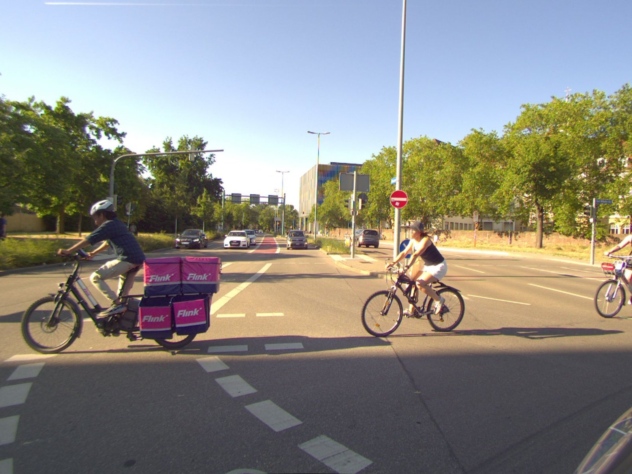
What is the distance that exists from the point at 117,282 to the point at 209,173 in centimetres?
7549

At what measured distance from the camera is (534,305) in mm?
7867

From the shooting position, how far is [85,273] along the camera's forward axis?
486 centimetres

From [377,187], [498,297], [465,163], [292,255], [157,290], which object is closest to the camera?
[157,290]

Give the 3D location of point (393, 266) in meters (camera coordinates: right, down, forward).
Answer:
(1.12, 0.41, 5.70)

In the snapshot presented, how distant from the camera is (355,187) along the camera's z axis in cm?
2123

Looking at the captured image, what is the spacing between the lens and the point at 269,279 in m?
11.8

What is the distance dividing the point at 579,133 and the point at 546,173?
1597cm

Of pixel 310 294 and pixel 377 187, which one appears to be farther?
pixel 377 187

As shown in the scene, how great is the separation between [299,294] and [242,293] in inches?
51.9

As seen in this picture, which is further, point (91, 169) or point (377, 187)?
point (377, 187)

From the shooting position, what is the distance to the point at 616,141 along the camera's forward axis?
43.2m

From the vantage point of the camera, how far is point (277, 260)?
18.9 meters

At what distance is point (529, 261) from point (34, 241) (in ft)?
73.0

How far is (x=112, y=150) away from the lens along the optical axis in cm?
3463

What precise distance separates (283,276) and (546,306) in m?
7.33

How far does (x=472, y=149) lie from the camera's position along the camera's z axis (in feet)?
190

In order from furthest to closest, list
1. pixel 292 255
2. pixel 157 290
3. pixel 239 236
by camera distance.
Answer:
pixel 239 236
pixel 292 255
pixel 157 290

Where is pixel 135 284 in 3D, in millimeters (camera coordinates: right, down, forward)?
(-2339, 596, 5022)

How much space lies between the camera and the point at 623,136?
4400 cm

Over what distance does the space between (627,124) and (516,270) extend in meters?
39.9

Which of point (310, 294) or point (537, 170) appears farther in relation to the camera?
point (537, 170)

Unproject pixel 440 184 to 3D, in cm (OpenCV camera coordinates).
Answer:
(2134, -876, 6802)
